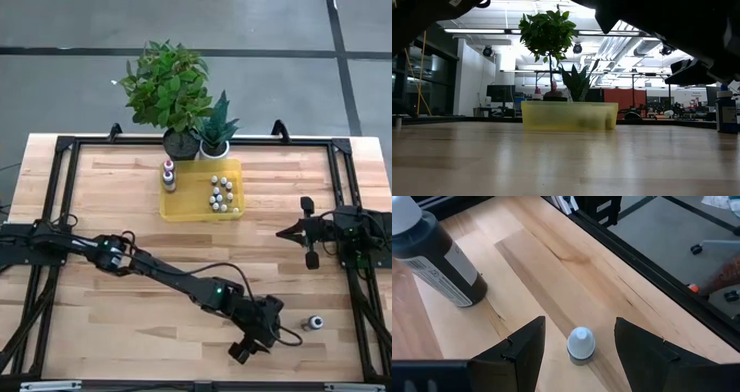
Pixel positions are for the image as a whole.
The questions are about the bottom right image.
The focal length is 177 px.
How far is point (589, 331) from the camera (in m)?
0.106
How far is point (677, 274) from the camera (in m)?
1.122
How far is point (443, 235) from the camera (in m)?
0.117
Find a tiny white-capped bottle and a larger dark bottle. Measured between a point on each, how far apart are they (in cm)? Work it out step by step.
Tiny white-capped bottle: at (580, 344), depth ~ 10.5 cm
Larger dark bottle: at (432, 256), depth ~ 11.3 cm
Offset across the image ~ 10.9 cm
Depth offset = 11.3 - 10.5 = 0.8 cm
Straight-line distance = sqrt(offset across the image**2 + depth offset**2) = sqrt(10.9**2 + 0.8**2) = 10.9 cm
